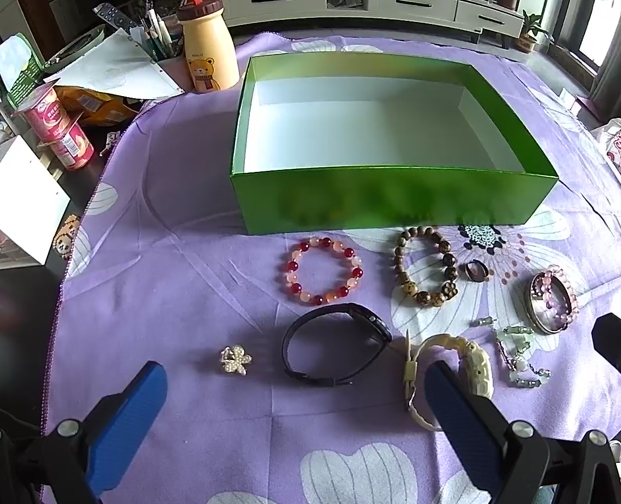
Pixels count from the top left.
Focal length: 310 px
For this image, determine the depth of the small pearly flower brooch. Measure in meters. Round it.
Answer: 0.20
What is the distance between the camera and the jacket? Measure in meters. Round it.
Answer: Not in frame.
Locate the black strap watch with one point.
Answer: (335,346)
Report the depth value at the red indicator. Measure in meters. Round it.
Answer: Not found.
